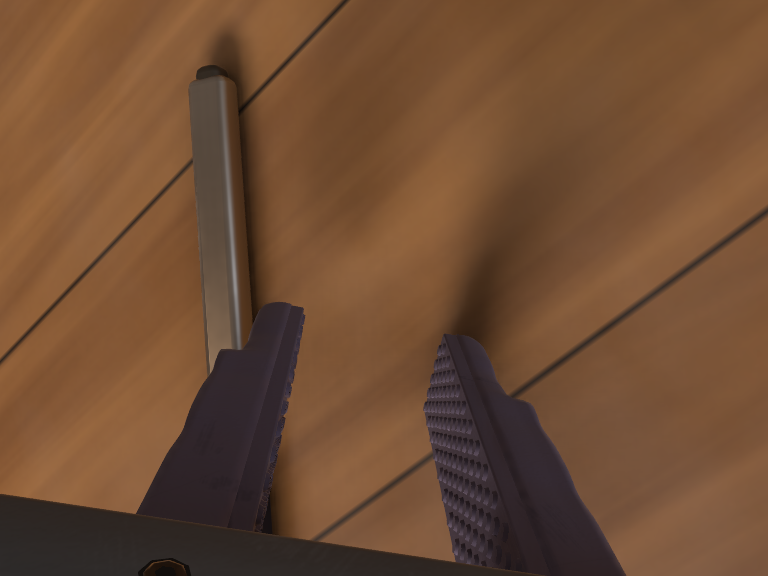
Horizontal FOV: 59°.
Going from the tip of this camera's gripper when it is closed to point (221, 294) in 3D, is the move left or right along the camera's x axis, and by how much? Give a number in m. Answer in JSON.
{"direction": "left", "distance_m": 0.044}

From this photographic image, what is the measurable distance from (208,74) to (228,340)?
0.082m

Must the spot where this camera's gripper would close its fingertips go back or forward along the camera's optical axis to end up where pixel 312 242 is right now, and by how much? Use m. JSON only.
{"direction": "forward", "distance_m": 0.023}

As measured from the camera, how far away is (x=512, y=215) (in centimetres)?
18.5

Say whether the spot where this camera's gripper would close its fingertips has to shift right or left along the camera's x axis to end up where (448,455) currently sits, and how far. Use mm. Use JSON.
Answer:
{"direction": "right", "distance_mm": 19}

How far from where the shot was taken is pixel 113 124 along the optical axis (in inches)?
9.32

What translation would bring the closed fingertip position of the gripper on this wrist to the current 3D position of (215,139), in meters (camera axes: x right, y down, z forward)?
(-0.046, -0.065, 0.024)

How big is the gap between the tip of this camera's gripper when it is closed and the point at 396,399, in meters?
0.020

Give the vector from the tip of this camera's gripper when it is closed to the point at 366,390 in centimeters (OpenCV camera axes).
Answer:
(0.0, 1.1, 1.6)

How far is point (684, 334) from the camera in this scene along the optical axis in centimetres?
16.9

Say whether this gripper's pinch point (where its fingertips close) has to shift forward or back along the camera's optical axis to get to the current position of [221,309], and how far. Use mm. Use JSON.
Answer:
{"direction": "forward", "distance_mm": 23}

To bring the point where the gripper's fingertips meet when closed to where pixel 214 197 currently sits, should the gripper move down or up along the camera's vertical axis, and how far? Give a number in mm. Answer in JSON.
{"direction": "up", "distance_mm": 47}

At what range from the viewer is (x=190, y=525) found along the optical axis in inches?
2.79

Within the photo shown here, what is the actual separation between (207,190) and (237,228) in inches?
0.59

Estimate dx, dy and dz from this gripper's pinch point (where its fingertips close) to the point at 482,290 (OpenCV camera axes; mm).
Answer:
(32, -19, 3)

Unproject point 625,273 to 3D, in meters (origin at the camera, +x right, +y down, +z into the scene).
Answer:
(0.061, -0.004, 0.174)

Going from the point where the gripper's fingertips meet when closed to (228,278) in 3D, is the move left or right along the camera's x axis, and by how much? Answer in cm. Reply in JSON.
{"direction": "left", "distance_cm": 4.2}

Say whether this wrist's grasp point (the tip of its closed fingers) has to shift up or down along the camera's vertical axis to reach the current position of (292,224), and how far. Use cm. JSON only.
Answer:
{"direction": "up", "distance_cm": 3.9}

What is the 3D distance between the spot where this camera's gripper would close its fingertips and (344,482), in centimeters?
4.3
